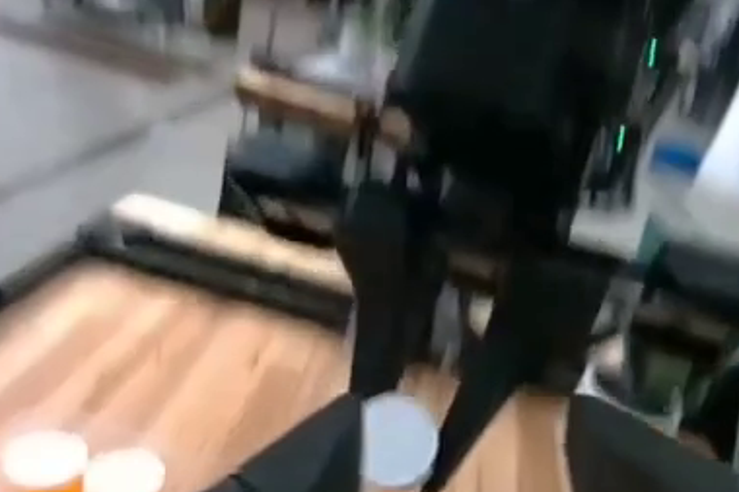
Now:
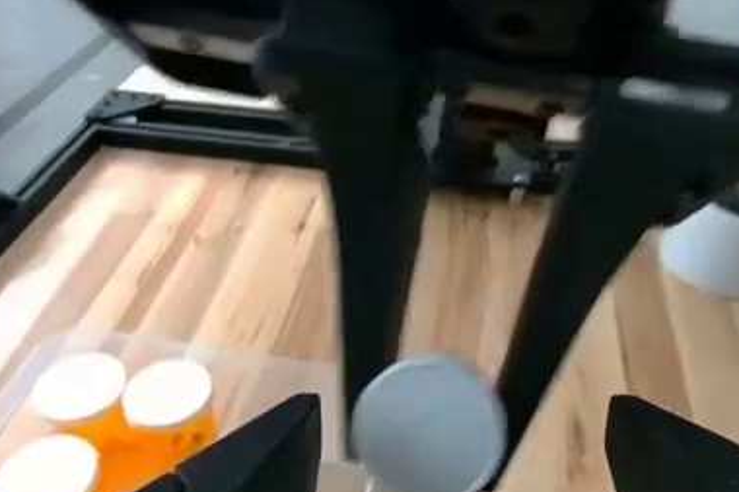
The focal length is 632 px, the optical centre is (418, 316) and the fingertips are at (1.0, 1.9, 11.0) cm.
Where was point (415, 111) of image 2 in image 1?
[418, 268]
